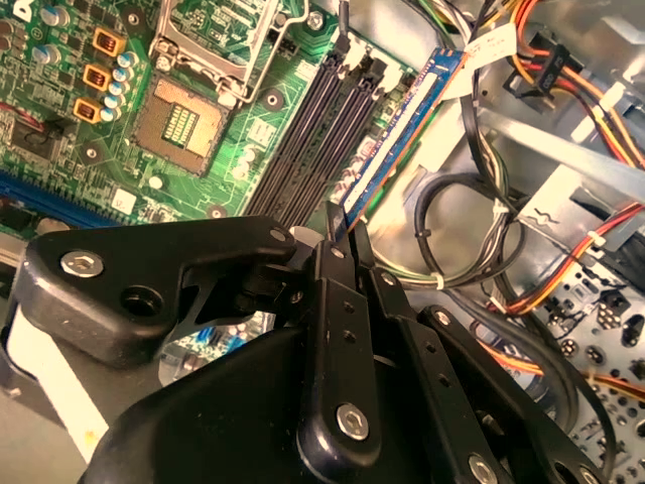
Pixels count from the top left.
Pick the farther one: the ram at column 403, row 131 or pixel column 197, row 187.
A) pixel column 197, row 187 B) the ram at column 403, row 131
A)

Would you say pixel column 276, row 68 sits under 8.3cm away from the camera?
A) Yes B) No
B)

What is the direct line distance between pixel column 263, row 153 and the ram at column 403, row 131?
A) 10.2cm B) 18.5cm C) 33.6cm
A)

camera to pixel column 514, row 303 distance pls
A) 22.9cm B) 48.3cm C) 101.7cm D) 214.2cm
A)

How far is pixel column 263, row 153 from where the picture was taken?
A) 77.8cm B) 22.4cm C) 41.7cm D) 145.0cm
B)

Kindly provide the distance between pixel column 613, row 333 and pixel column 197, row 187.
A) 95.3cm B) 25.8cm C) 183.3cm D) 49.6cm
B)

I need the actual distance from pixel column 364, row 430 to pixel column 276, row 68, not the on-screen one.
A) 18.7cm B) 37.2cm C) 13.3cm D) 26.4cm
A)

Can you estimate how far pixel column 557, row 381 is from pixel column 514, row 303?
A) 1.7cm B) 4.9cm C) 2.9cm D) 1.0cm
B)

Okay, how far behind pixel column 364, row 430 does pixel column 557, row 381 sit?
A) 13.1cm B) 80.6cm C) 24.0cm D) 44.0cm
A)

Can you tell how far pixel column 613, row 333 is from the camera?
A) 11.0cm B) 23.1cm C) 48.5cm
B)

